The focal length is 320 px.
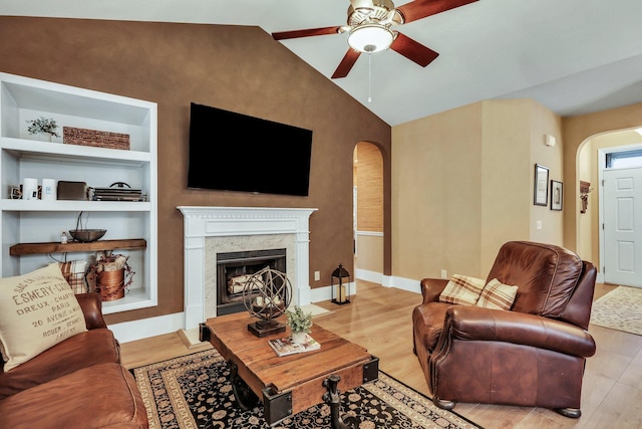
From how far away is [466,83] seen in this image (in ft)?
12.8

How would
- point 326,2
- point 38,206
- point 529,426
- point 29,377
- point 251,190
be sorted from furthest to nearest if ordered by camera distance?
point 251,190
point 326,2
point 38,206
point 529,426
point 29,377

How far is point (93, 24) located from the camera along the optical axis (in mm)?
2836

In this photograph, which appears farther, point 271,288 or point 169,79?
point 169,79

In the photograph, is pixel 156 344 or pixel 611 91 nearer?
pixel 156 344

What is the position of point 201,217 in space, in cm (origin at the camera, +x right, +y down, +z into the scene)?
(-124, 3, 332)

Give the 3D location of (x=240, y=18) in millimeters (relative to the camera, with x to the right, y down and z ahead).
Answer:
(-882, -2135, 3500)

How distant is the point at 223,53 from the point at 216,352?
3070mm

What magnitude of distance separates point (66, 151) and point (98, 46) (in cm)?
101

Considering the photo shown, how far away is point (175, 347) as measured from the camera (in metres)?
2.88

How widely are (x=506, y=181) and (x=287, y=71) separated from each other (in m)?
3.10

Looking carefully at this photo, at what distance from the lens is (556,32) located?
9.62 feet

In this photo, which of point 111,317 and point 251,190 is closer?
point 111,317

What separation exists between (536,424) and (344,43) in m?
3.83

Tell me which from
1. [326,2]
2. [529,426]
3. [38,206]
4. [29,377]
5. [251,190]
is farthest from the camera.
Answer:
[251,190]

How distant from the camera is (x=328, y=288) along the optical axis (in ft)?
14.6

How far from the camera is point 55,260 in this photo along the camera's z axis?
115 inches

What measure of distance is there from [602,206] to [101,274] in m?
7.40

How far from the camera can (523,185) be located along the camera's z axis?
13.0 ft

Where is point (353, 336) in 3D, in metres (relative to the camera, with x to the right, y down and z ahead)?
(0.32, 1.21, 3.18)

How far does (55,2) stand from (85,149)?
3.66ft

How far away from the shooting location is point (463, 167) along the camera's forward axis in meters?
4.34

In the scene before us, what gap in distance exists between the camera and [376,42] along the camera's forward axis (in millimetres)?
2139
